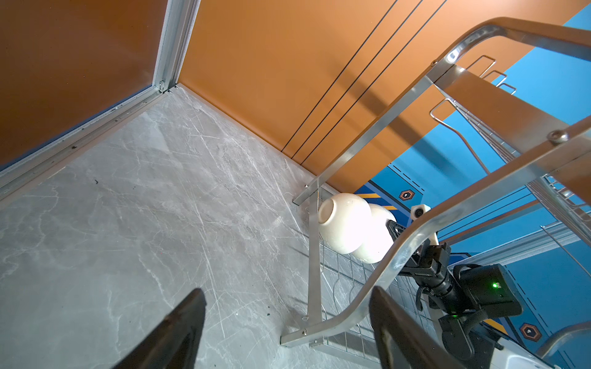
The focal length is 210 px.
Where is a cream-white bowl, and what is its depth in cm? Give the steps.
Location: (343, 213)
Endpoints: (319, 223), (371, 223)
Apparent size = 371 - 319 = 52 px
Real size ≈ 9.3 cm
Depth = focal length · real size / apparent size = 210 · 9.3 / 52 = 37.6 cm
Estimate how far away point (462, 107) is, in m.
0.246
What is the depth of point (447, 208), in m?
0.187
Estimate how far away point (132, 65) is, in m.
0.389
